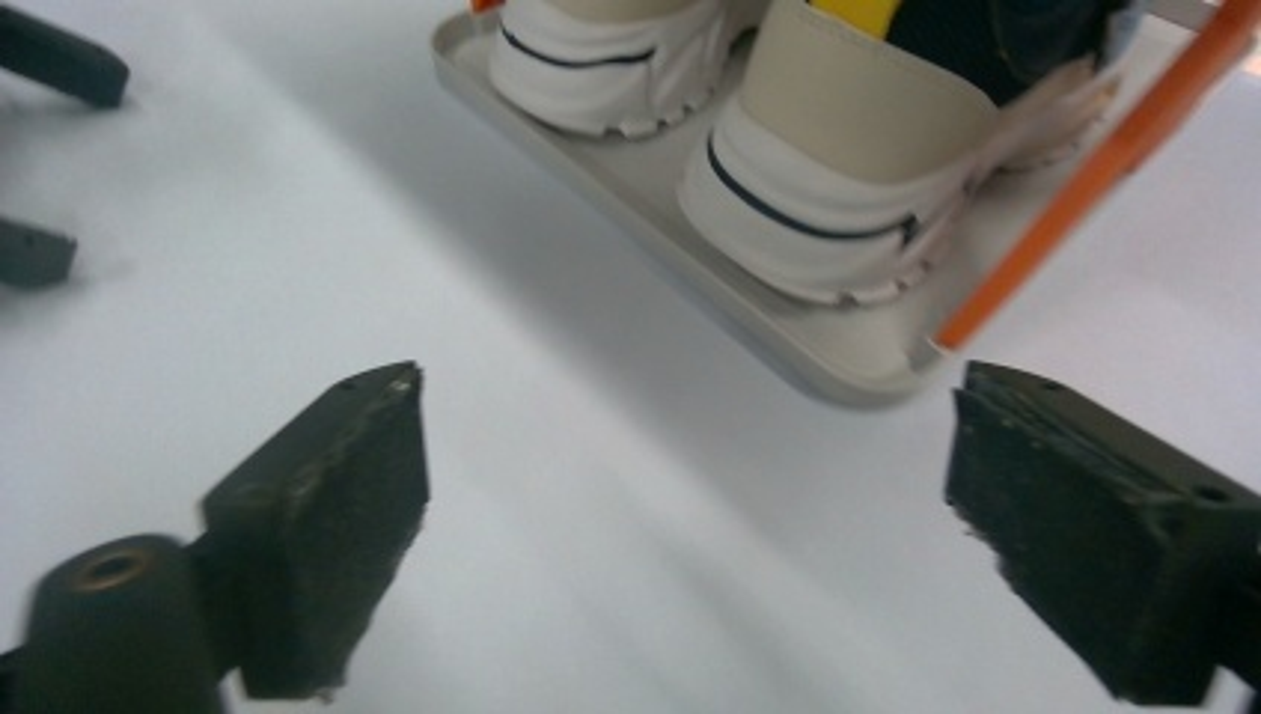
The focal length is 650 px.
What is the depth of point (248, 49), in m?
0.288
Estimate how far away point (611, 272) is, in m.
0.215
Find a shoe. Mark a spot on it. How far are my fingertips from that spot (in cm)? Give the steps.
Where the fingertips would meet: at (680, 406), depth ~ 11.2 cm
Shoe: at (605, 66), depth ~ 22.0 cm
Ahead = object depth - fingertip depth = 22.0 - 11.2 = 10.8 cm
Right of the fingertips ~ -1.7 cm
Down from the fingertips ~ -10.8 cm
Straight-line distance = sqrt(ahead**2 + right**2 + down**2) = sqrt(10.8**2 + (-1.7)**2 + (-10.8)**2) = 15.4 cm
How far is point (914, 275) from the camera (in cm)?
19.9
